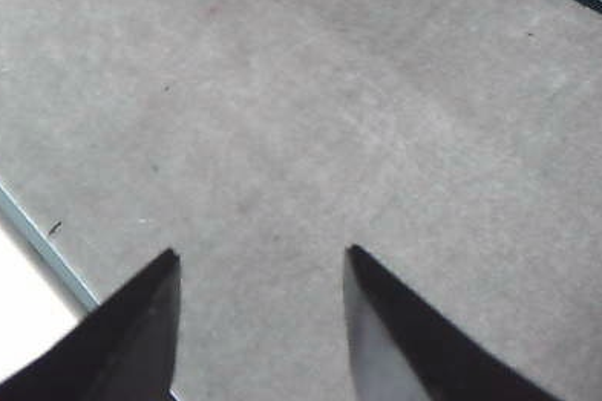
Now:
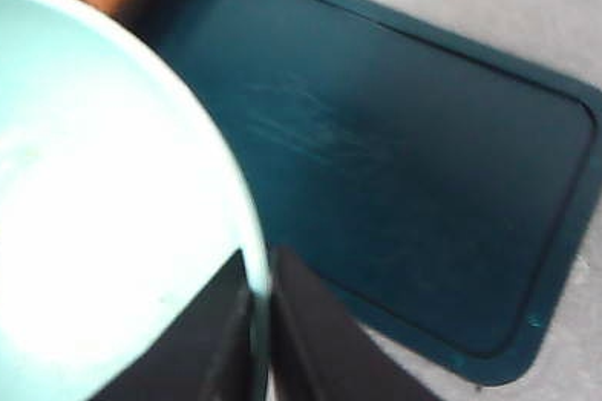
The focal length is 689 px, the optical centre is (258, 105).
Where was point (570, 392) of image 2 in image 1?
out of view
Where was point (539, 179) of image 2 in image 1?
out of view
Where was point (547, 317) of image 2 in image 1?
out of view
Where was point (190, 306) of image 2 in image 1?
on the gripper
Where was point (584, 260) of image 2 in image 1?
out of view
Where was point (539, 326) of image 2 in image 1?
out of view
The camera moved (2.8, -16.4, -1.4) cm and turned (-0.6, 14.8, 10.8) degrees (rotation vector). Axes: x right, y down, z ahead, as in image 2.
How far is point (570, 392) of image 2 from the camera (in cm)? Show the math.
In image 1: out of view, so can't triangulate
Depth by eye ~ 31.9 cm
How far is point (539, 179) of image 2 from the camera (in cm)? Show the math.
In image 1: out of view, so can't triangulate
Depth by eye ~ 34.8 cm
